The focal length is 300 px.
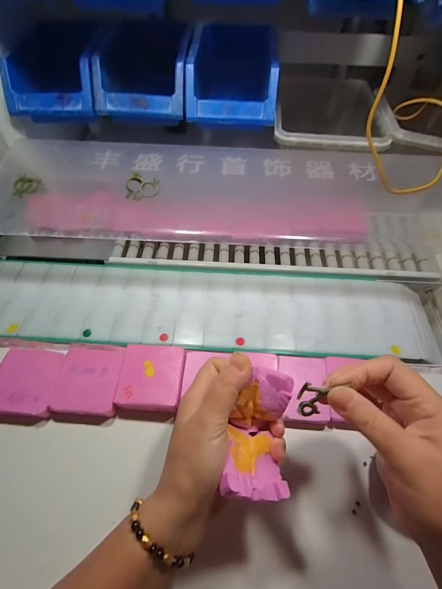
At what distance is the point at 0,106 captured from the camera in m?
0.42

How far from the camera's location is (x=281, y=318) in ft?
1.26

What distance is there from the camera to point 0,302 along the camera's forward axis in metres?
0.40

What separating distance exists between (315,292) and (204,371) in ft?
0.68

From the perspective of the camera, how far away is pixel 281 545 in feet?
0.89

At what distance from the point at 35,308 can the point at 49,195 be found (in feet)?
0.47

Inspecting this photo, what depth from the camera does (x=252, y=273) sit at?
424mm

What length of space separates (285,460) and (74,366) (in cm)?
24.9

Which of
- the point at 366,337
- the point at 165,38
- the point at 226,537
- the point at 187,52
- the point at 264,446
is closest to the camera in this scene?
the point at 264,446

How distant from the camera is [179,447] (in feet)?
0.73

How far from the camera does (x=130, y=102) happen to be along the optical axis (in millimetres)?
410

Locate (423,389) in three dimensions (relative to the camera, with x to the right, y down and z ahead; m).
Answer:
(0.134, 0.063, 0.198)

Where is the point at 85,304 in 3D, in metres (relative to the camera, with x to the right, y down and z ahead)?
(-0.177, 0.014, 0.392)

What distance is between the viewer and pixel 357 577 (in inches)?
10.19

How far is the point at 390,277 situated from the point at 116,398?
1.313ft

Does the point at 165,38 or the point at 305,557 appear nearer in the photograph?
the point at 305,557

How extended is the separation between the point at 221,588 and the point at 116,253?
0.40 metres

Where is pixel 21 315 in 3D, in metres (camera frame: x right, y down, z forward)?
(-0.257, 0.027, 0.386)

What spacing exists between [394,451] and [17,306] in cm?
43.5

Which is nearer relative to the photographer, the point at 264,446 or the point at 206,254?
the point at 264,446

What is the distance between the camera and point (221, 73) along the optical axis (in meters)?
0.49

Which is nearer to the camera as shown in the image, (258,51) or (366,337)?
(366,337)

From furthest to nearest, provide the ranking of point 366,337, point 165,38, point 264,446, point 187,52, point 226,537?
point 165,38 > point 187,52 > point 366,337 > point 226,537 > point 264,446
